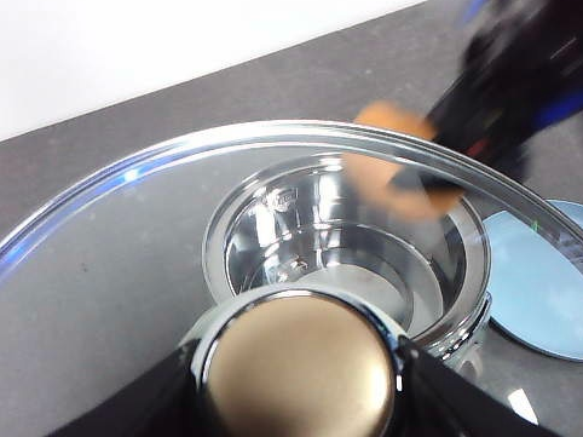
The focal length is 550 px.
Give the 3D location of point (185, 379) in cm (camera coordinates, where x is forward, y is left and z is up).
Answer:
(10.6, 2.1, -3.2)

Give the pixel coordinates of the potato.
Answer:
(380, 180)

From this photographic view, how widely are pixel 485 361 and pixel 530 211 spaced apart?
1.289 feet

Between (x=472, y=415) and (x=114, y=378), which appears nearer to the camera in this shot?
(x=472, y=415)

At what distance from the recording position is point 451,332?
41.1 cm

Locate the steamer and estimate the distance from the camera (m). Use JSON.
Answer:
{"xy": [351, 245], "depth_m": 0.479}

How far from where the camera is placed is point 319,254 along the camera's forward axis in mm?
475

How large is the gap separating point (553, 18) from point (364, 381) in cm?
24.1

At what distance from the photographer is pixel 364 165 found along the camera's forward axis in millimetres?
208

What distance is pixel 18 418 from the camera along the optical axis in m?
0.51

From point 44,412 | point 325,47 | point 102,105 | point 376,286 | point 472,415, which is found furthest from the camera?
point 325,47

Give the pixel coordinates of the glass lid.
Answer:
(84, 291)

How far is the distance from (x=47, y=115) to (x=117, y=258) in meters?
0.34

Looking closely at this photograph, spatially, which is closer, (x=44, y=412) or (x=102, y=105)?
(x=44, y=412)

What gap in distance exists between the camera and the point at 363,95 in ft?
2.71

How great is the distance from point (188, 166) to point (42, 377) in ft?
1.38

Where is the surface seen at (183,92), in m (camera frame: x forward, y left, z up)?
(0.865, 0.168, 0.195)

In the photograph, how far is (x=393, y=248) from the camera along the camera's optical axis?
0.49 m

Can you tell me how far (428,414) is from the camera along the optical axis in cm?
9.7

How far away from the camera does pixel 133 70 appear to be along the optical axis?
0.84m
